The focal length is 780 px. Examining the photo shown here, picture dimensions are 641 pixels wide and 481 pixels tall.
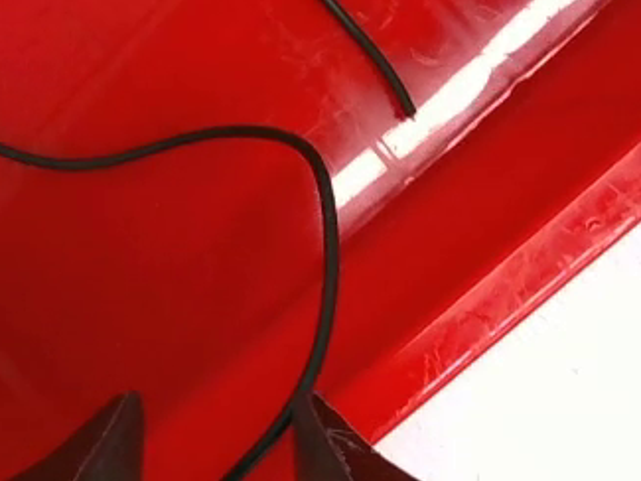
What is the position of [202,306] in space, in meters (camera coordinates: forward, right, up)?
(0.224, -0.035, -0.019)

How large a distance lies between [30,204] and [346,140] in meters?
0.093

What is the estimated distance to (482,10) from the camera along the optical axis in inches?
8.66

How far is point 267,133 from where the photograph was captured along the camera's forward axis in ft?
0.720

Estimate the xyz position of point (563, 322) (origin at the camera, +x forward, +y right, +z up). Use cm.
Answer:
(23.4, 7.0, -2.4)

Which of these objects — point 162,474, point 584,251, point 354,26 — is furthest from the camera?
point 354,26

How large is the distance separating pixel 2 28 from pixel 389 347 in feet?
0.480

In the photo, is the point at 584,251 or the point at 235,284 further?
the point at 235,284

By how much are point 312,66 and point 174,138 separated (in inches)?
1.70

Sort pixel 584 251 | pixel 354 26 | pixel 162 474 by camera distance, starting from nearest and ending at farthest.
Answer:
pixel 584 251 < pixel 162 474 < pixel 354 26

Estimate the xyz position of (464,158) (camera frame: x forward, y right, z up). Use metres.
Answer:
(0.210, 0.037, 0.021)

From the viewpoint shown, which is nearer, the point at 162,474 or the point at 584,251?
the point at 584,251

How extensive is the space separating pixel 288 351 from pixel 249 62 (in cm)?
8.1

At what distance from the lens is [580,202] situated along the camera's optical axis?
0.502 ft

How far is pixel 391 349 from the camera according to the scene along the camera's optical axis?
6.13 inches

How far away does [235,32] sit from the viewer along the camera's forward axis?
8.63 inches

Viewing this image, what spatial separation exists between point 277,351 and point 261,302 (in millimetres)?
20

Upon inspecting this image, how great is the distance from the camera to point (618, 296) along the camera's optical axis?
0.767 ft

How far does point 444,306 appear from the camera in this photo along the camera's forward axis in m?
0.155

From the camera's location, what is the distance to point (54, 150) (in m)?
0.221

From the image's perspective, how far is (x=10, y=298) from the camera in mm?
223

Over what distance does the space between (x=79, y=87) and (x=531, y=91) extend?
12.3 cm

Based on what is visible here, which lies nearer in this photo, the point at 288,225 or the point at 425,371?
the point at 425,371
